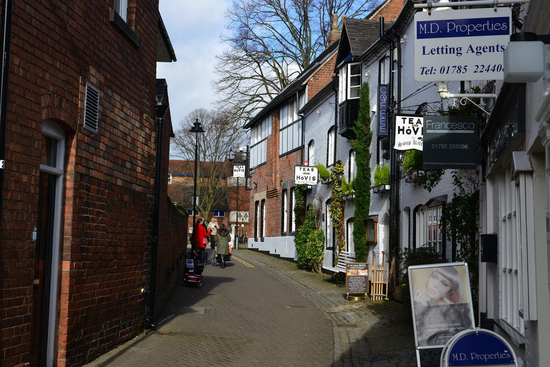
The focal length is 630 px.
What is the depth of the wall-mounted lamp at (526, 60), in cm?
442.6
